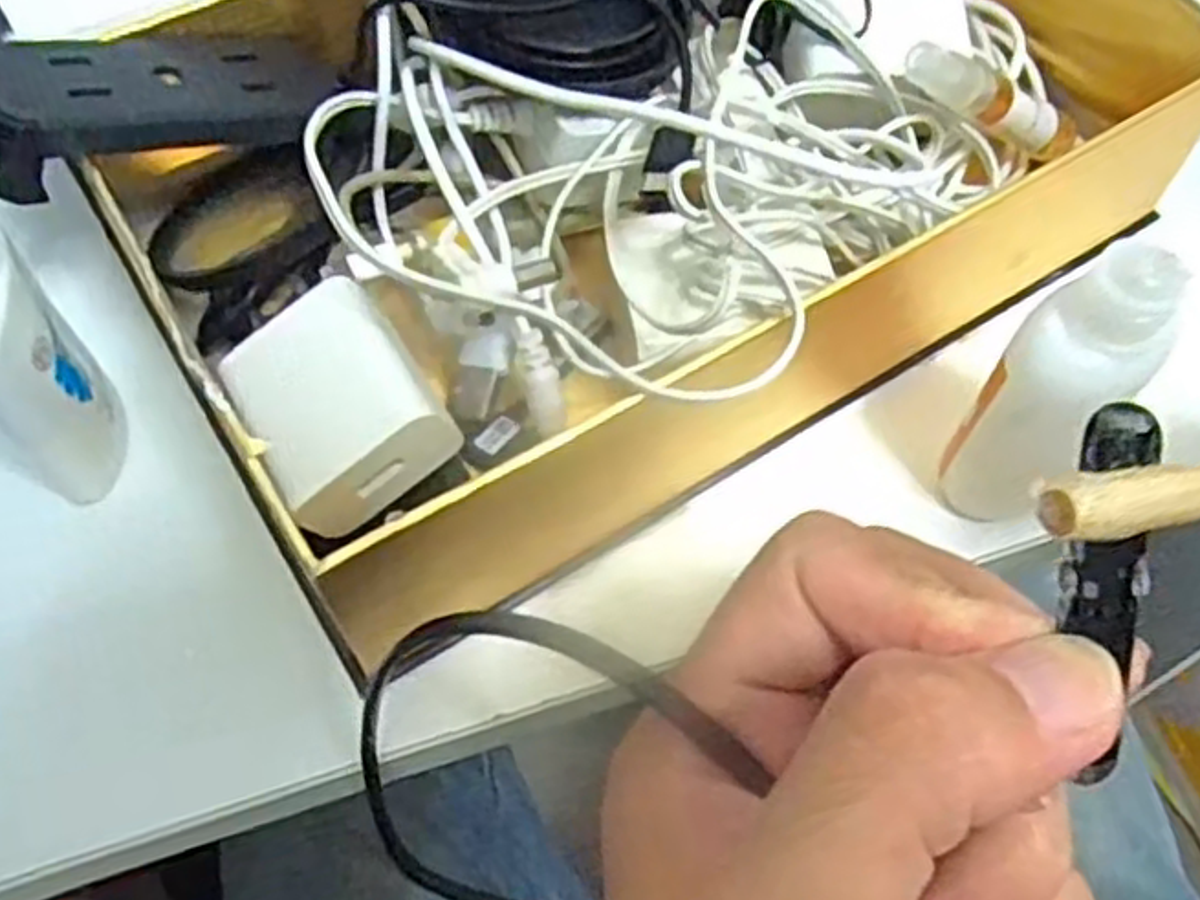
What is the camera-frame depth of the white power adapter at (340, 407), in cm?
24.6
